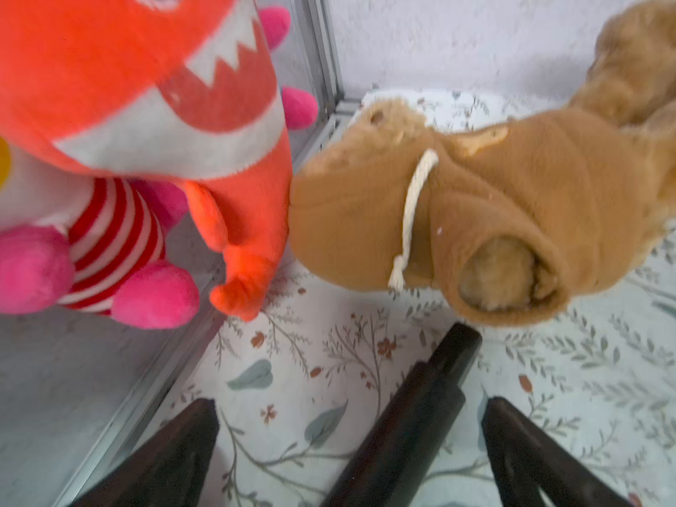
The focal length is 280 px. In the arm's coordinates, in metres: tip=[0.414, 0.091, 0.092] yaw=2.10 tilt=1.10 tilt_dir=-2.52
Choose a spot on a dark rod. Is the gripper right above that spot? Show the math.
Dark rod: pixel (409, 417)
Spot straight below the gripper: (381, 427)
Gap right in the picture ≈ 0.013 m
Gap up in the picture ≈ 0.003 m
Picture right, in the arm's axes = (cos(yaw), sin(yaw)) = (cos(2.10), sin(2.10)) = (-0.505, 0.863)
Picture up, in the arm's axes = (-sin(yaw), cos(yaw)) = (-0.863, -0.505)
Move = gap right * picture right + gap up * picture up = 0.013 * (-0.505, 0.863) + 0.003 * (-0.863, -0.505) = (-0.009, 0.010) m
New position = tip + move = (0.414, 0.091) + (-0.009, 0.010) = (0.405, 0.101) m
Distance to move = sqrt((-0.009)^2 + 0.010^2) = 0.013 m
Lined up (within 0.02 m)? 0.013 < 0.02, so yes
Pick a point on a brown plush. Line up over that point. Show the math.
Brown plush: pixel (476, 210)
Spot straight below the gripper: (381, 427)
Gap right in the picture ≈ 0.047 m
Gap up in the picture ≈ 0.058 m
Picture right, in the arm's axes = (cos(yaw), sin(yaw)) = (cos(2.10), sin(2.10)) = (-0.505, 0.863)
Picture up, in the arm's axes = (-sin(yaw), cos(yaw)) = (-0.863, -0.505)
Move = gap right * picture right + gap up * picture up = 0.047 * (-0.505, 0.863) + 0.058 * (-0.863, -0.505) = (-0.074, 0.011) m
New position = tip + move = (0.414, 0.091) + (-0.074, 0.011) = (0.340, 0.102) m
Distance to move = sqrt((-0.074)^2 + 0.011^2) = 0.075 m
Lined up already (within 0.02 m)? 0.075 >= 0.02, so no
